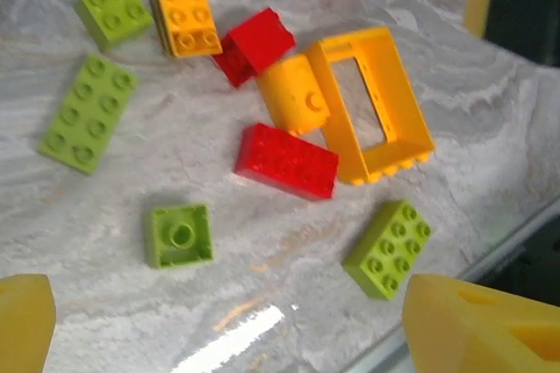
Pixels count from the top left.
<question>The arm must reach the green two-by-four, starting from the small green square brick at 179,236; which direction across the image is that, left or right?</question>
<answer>Left.</answer>
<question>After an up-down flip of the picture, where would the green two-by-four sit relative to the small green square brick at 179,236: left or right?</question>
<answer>Left.</answer>
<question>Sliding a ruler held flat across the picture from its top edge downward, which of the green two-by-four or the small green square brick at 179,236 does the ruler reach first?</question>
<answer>The green two-by-four.</answer>
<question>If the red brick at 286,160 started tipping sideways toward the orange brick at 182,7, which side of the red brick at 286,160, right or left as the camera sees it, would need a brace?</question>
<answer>Left.</answer>
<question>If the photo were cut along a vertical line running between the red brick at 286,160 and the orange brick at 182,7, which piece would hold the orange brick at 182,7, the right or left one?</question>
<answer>Left.</answer>
